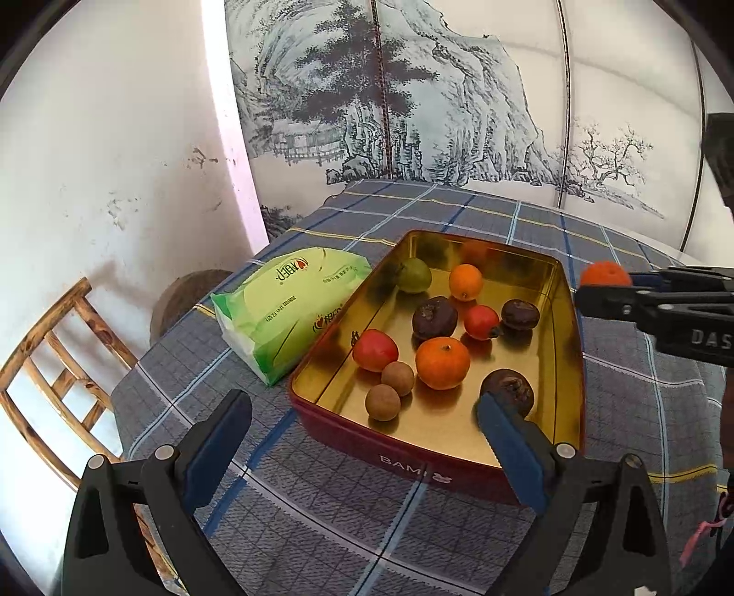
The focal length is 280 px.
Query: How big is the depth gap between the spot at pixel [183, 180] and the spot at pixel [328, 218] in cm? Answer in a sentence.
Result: Behind the spot at pixel [328, 218], at a greater camera distance, sits the spot at pixel [183, 180], by 19.7 cm.
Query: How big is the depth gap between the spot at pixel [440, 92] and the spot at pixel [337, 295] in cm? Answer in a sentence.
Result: Behind the spot at pixel [337, 295], at a greater camera distance, sits the spot at pixel [440, 92], by 30.5 cm.
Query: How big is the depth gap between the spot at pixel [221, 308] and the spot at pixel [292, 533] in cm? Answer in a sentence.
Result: Behind the spot at pixel [292, 533], at a greater camera distance, sits the spot at pixel [221, 308], by 9.0 cm.
